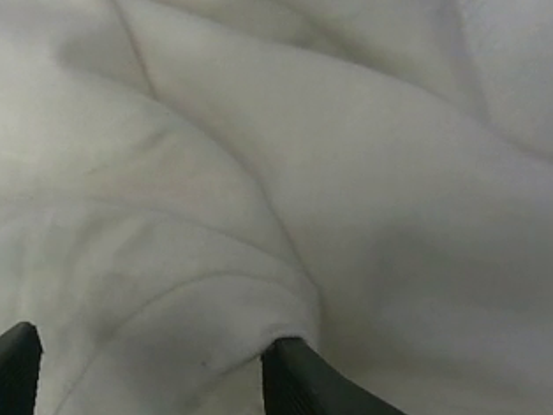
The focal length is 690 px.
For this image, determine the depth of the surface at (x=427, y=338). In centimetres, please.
Roughly 16 cm from the viewpoint.
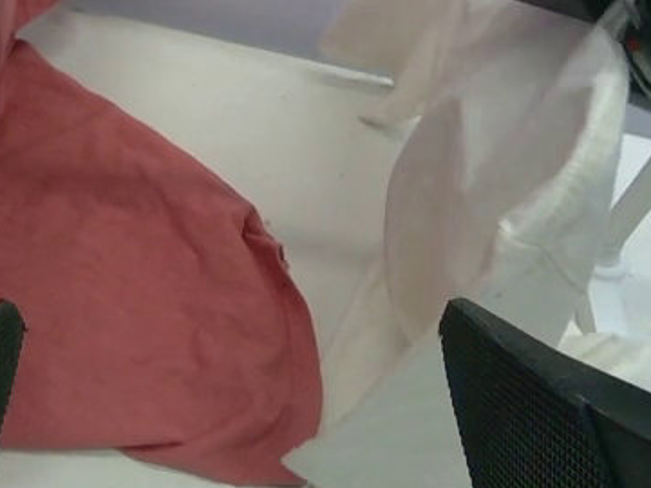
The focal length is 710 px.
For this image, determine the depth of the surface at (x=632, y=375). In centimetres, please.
Roughly 55 cm from the viewpoint.
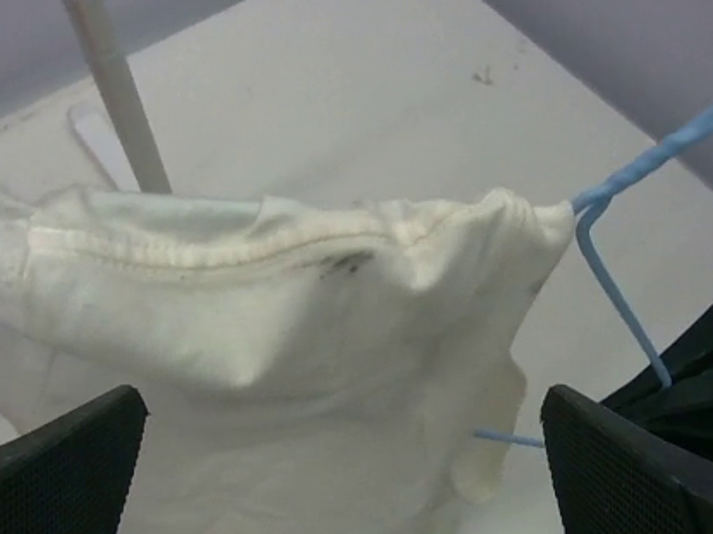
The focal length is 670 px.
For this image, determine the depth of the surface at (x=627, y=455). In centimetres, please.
Roughly 10 cm from the viewpoint.
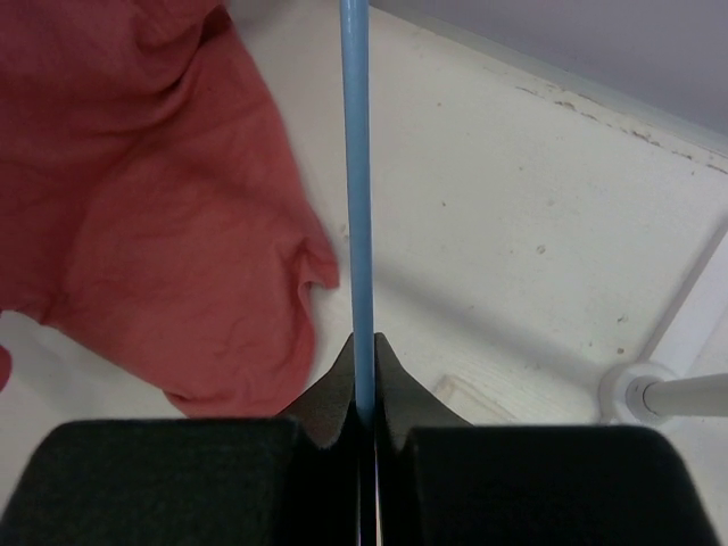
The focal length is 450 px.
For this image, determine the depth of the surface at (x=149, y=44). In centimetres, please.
Roughly 39 cm from the viewpoint.
